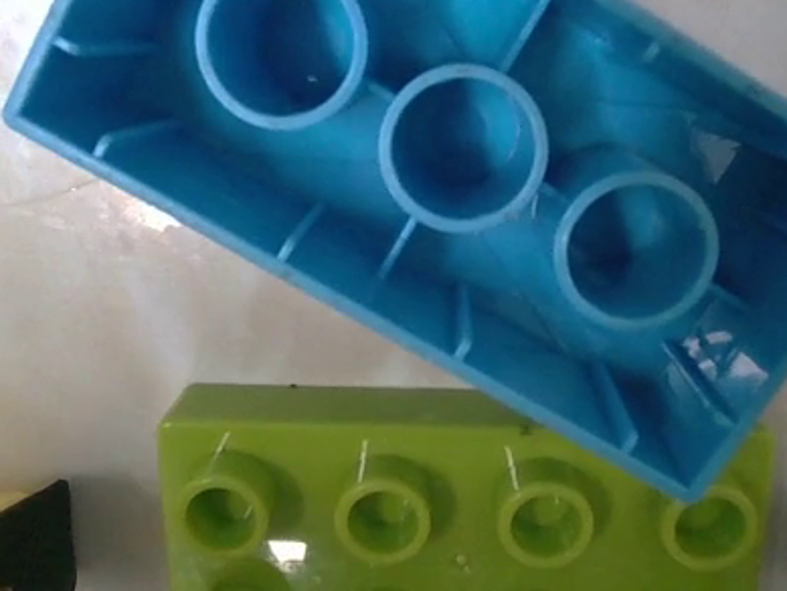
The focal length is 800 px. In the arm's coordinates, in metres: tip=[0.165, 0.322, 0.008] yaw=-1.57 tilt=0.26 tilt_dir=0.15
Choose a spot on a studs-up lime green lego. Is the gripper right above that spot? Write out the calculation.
Studs-up lime green lego: at (454, 575)
Going straight down, the gripper lands at: (438, 532)
Gap right in the image ≈ 0.002 m
Gap up in the image ≈ 0.000 m
Image right, in the arm's axes = (cos(yaw), sin(yaw)) = (cos(-1.57), sin(-1.57)) = (0.001, -1.000)
Image up, in the arm's axes = (-sin(yaw), cos(yaw)) = (1.000, 0.001)
Move = gap right × image right + gap up × image up = 0.002 × (0.001, -1.000) + 0.000 × (1.000, 0.001) = (0.000, -0.002) m
New position = tip + move = (0.165, 0.322) + (0.000, -0.002) = (0.165, 0.320) m
Distance to move = √(0.000² + (-0.002)²) = 0.002 m
Lined up (within 0.02 m)? 0.002 < 0.02, so yes
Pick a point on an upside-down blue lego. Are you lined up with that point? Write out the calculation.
Upside-down blue lego: at (454, 162)
Going straight down, the gripper lands at: (438, 532)
Gap right in the image ≈ 0.002 m
Gap up in the image ≈ 0.044 m
Image right, in the arm's axes = (cos(yaw), sin(yaw)) = (cos(-1.57), sin(-1.57)) = (0.001, -1.000)
Image up, in the arm's axes = (-sin(yaw), cos(yaw)) = (1.000, 0.001)
Move = gap right × image right + gap up × image up = 0.002 × (0.001, -1.000) + 0.044 × (1.000, 0.001) = (0.044, -0.002) m
New position = tip + move = (0.165, 0.322) + (0.044, -0.002) = (0.209, 0.320) m
Distance to move = √(0.044² + (-0.002)²) = 0.044 m
Lined up (within 0.02 m)? 0.044 ≥ 0.02, so no
